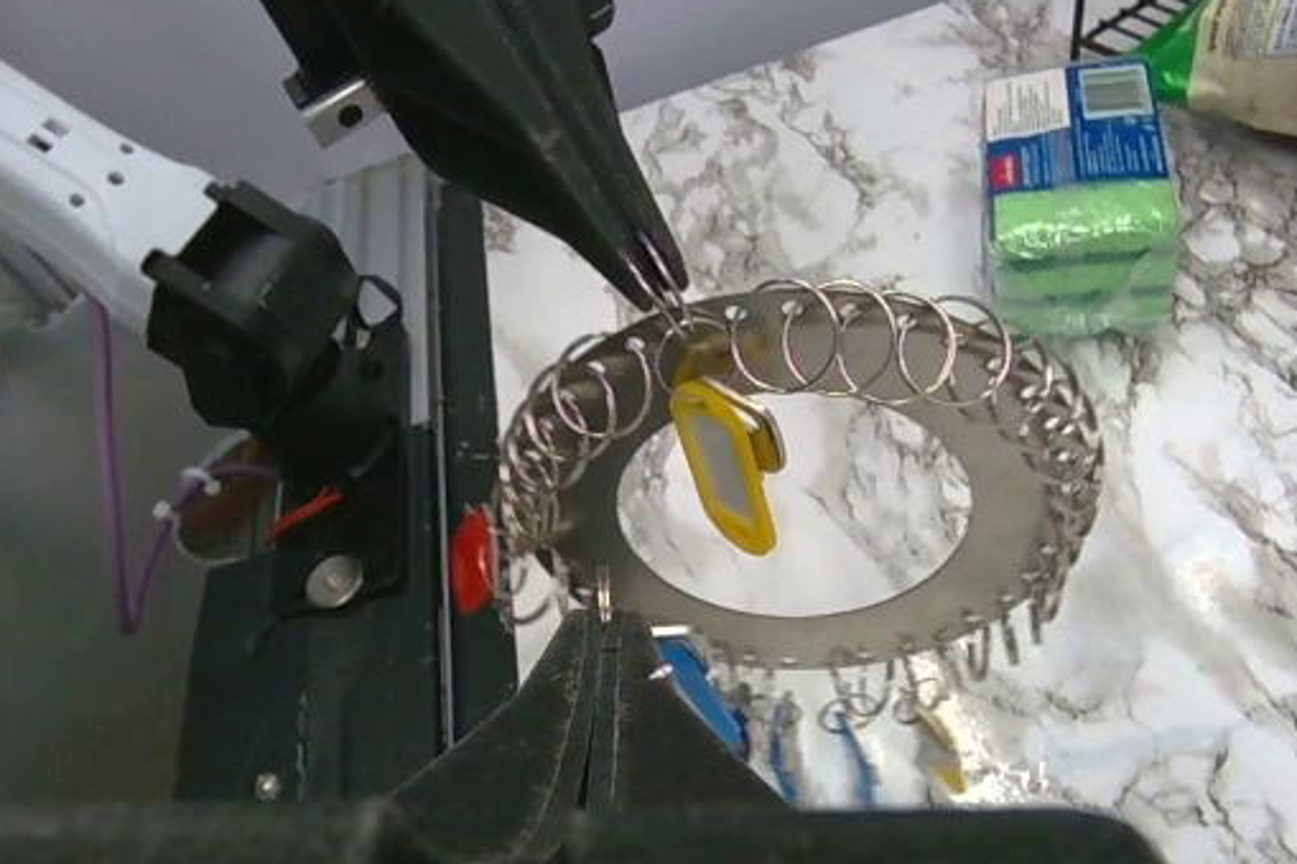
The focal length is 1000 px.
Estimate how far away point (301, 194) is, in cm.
73.7
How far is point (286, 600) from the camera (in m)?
0.488
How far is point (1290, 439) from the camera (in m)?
0.397
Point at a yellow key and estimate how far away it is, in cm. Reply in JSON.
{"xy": [730, 439], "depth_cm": 21.3}
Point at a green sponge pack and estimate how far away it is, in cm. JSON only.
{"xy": [1081, 179], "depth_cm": 42.5}
